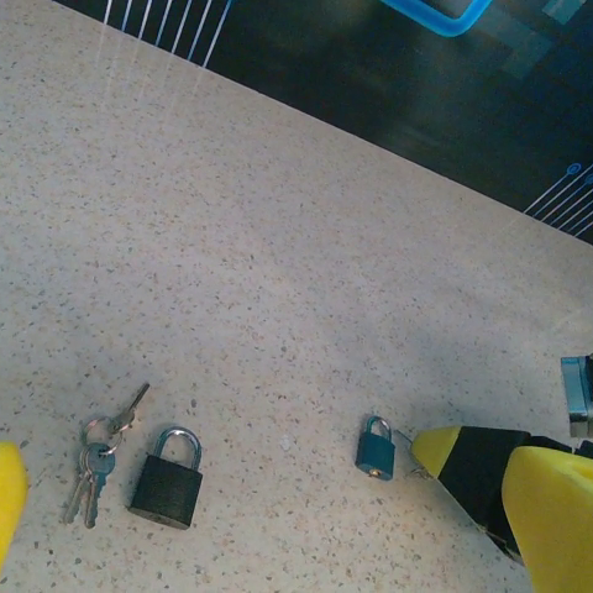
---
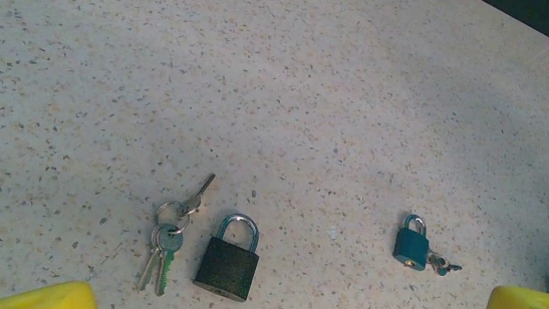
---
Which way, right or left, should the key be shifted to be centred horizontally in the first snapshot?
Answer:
right
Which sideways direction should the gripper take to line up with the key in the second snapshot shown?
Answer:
left
